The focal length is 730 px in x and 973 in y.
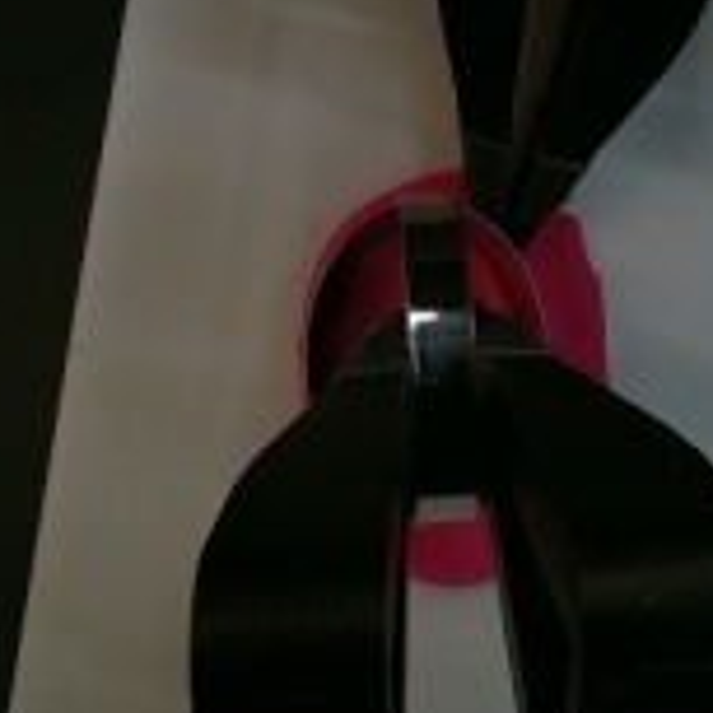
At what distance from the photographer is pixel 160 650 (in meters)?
0.233

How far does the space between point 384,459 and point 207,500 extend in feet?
0.501

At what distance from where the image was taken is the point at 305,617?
73 mm

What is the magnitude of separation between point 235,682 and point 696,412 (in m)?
0.184

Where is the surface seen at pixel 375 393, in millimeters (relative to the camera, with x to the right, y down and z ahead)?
(3, 4, 107)

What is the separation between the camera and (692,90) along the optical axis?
219mm

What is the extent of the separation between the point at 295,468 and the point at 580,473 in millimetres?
33

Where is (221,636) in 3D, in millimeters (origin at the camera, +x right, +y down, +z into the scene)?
(-13, 20, 74)

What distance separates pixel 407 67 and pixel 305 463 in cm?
16.4

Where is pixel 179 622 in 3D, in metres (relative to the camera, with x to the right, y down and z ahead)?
(-0.054, 0.060, 0.233)

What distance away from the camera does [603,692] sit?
72mm

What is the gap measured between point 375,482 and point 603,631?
0.028m

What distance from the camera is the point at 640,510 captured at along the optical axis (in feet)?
0.250

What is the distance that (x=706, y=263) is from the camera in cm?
21.8

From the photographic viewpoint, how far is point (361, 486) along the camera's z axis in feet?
0.282

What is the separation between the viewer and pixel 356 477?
0.287ft

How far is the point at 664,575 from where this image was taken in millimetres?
71
